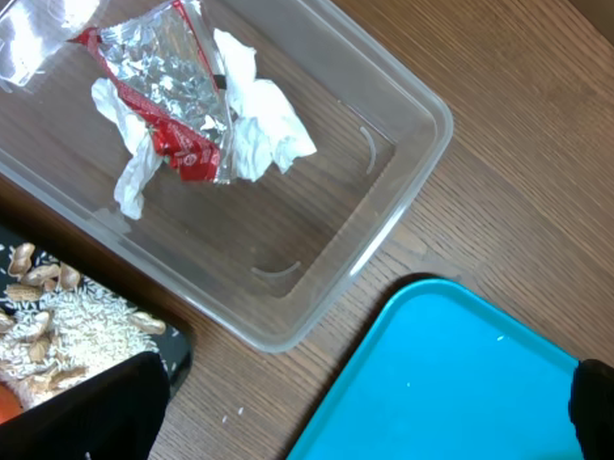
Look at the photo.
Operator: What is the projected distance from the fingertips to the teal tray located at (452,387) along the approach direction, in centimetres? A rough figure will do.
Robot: 20 cm.
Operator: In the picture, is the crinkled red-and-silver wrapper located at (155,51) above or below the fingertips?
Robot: Above.
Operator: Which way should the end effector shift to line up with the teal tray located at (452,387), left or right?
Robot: Right.
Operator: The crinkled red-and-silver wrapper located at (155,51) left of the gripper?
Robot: Yes.
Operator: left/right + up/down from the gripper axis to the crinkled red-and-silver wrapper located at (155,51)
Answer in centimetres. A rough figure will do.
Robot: 14 cm left / 5 cm up.
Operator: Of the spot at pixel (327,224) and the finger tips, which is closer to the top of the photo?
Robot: The spot at pixel (327,224).
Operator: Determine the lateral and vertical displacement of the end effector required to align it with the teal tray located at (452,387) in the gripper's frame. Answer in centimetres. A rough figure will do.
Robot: 7 cm right / 21 cm down.
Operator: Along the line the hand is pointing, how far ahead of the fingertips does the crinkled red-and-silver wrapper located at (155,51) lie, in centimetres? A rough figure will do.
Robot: 22 cm.
